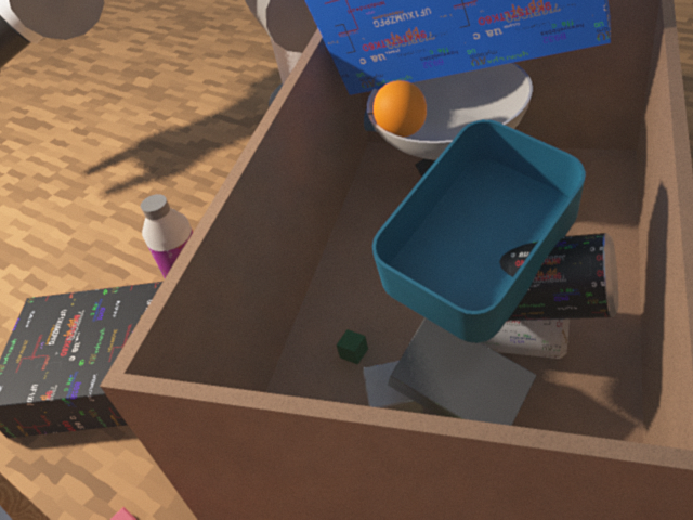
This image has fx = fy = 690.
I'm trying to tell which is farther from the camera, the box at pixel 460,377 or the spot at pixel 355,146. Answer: The spot at pixel 355,146
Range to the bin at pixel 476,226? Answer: Approximately 62 centimeters
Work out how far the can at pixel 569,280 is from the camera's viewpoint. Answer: Approximately 57 centimeters
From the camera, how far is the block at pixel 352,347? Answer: Approximately 72 centimeters
